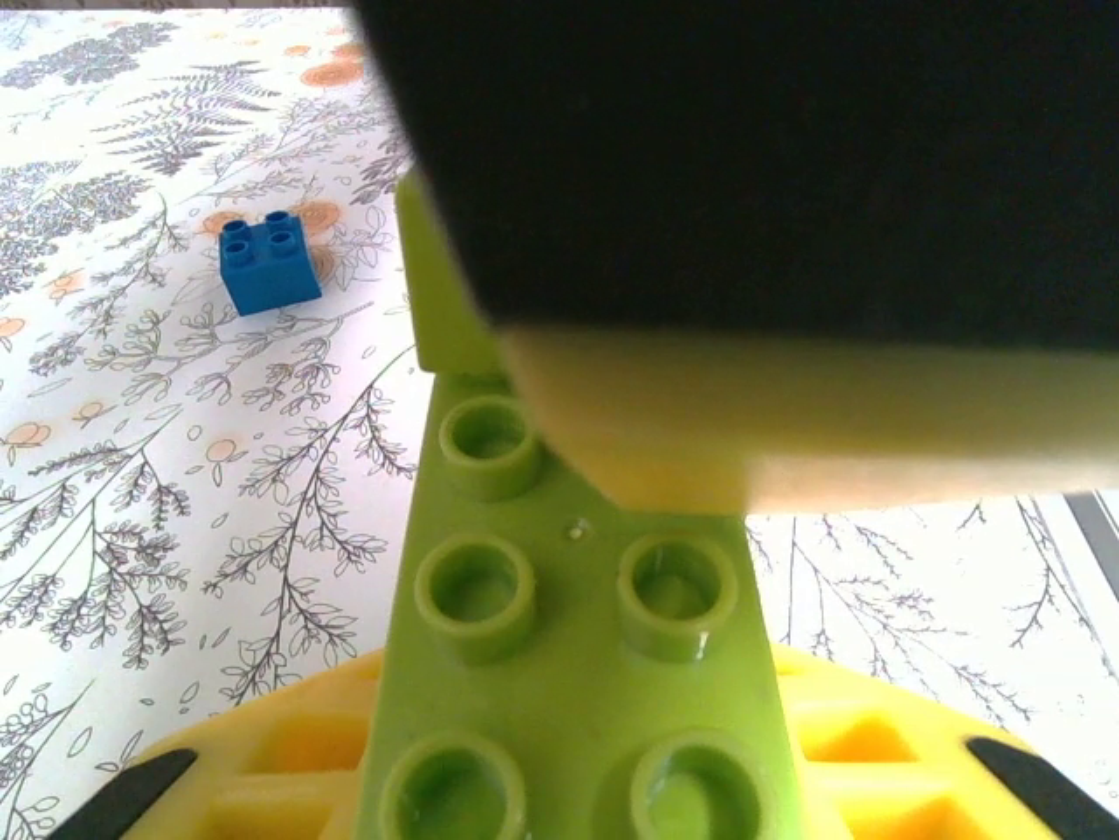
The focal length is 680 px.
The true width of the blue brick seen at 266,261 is 3.1 cm.
